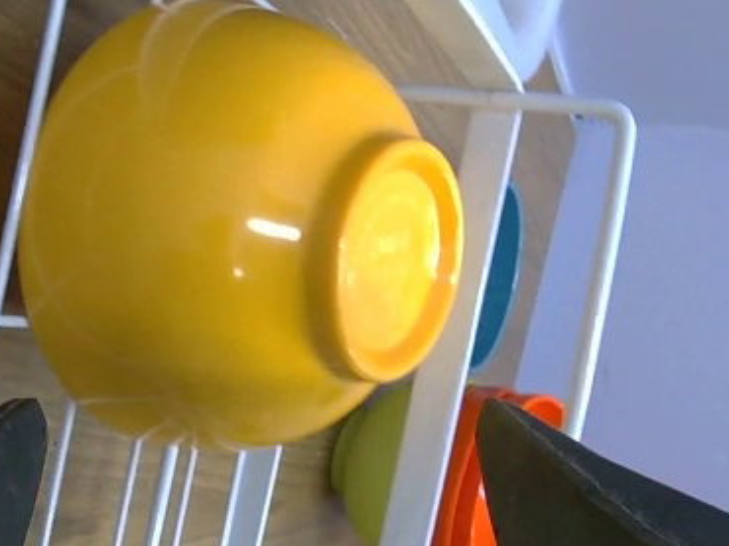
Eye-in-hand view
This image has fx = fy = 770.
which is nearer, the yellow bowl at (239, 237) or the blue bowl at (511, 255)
the yellow bowl
